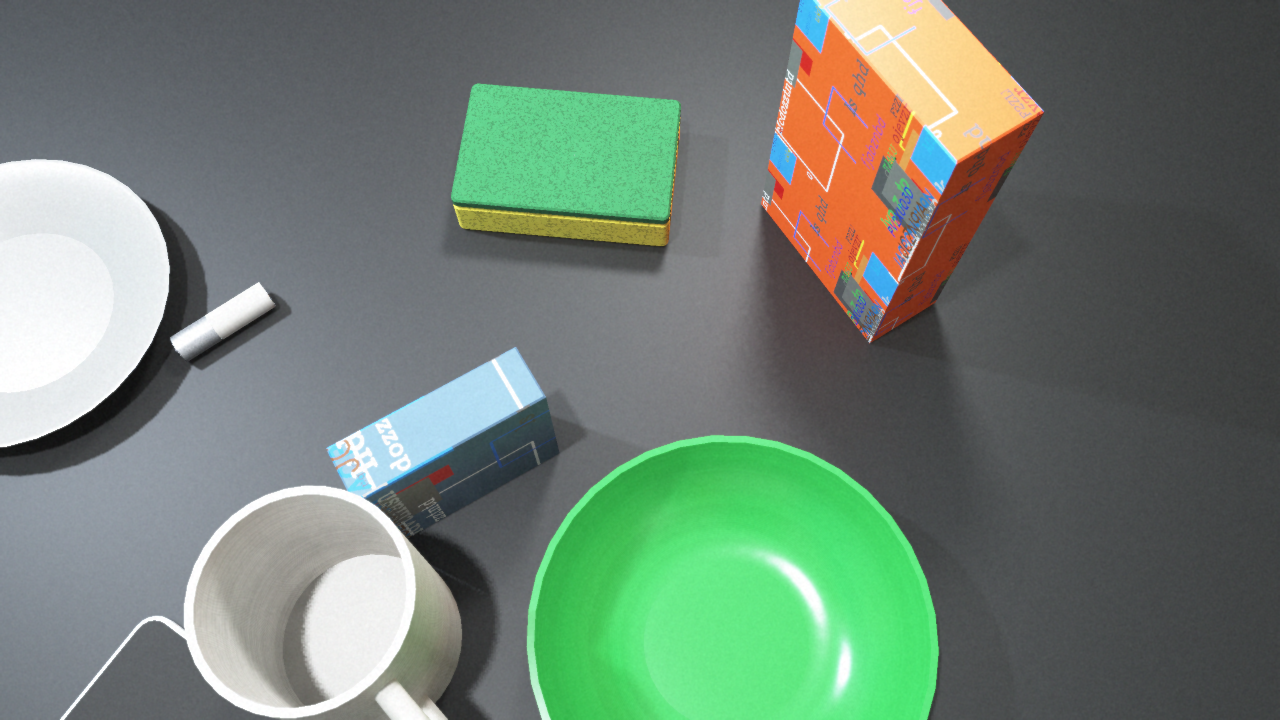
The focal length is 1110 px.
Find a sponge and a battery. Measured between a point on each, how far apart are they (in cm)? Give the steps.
Sponge: at (568, 164), depth ≈ 55.3 cm
Battery: at (222, 322), depth ≈ 54.0 cm
Offset in the image plane ≈ 18.5 cm
Depth offset = 55.3 − 54.0 = 1.3 cm
Straight-line distance = √(offset in the image plane² + depth offset²) = √(18.5² + 1.3²) = 18.5 cm
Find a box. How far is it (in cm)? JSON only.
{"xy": [450, 445], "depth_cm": 44.7}
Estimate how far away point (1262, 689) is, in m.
0.486
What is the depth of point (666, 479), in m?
0.496
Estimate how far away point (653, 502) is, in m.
0.498
